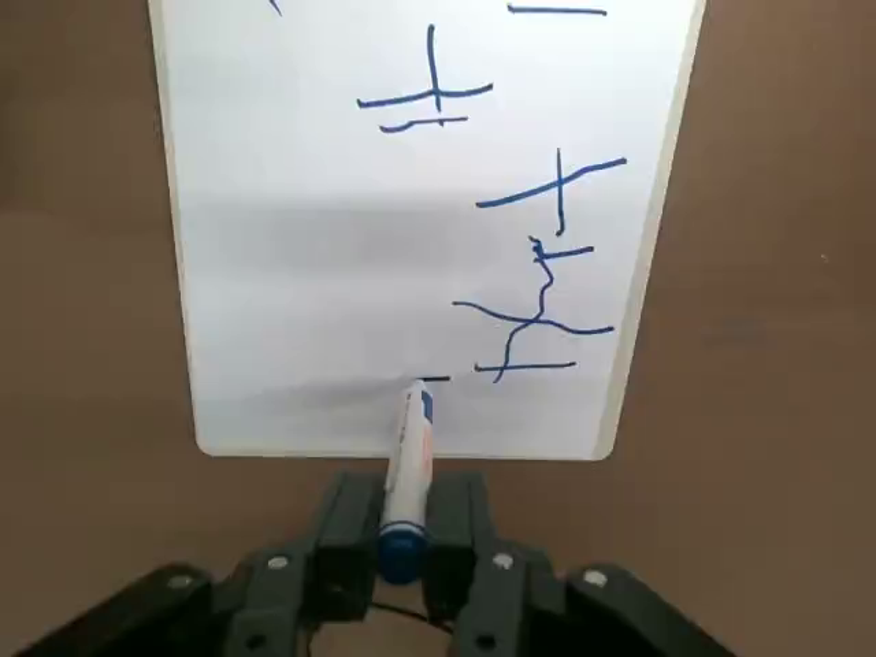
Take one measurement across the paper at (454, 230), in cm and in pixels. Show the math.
Actual size ~ 22.1 cm
Edge pixels: (174, 230), (657, 230)
Size in pixels = 657 - 174 = 483 px
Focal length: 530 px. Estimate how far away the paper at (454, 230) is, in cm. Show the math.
Distance = focal length * actual size / size in pixels = 530 * 22.1 / 483 = 24.3 cm
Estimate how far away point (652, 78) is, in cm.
22.5
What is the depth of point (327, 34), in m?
0.210
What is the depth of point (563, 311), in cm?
26.1
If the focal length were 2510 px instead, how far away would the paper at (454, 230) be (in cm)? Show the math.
Distance = focal length * actual size / size in pixels = 2510 * 22.1 / 483 = 114.8 cm
